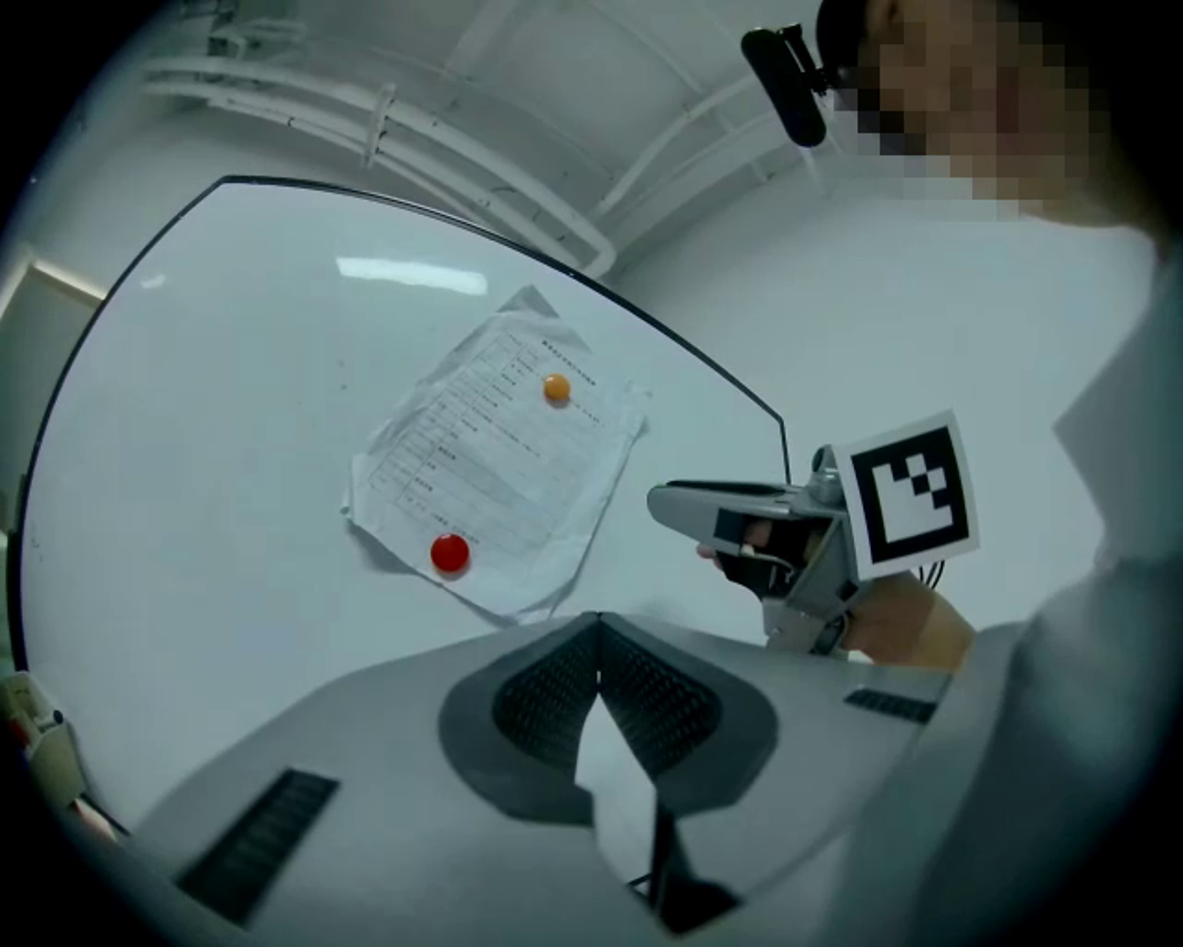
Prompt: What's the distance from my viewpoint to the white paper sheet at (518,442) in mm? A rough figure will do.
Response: 254mm

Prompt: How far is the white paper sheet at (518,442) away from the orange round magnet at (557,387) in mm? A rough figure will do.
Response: 74mm

